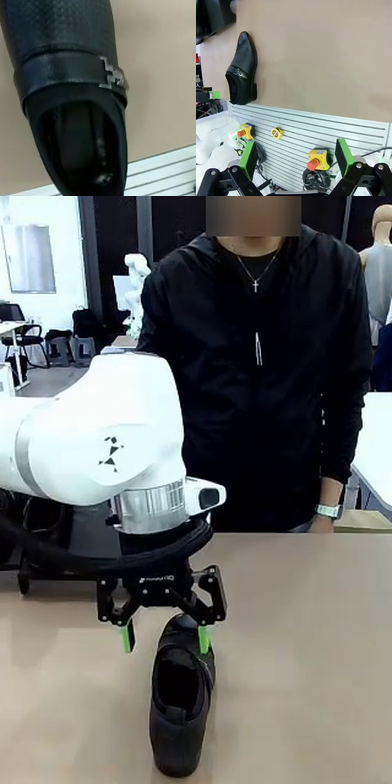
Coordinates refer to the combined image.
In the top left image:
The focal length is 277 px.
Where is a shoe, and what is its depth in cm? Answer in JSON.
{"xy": [68, 82], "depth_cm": 16.4}
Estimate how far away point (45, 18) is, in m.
0.169
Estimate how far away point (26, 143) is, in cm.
28.4
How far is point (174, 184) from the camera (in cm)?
52.6
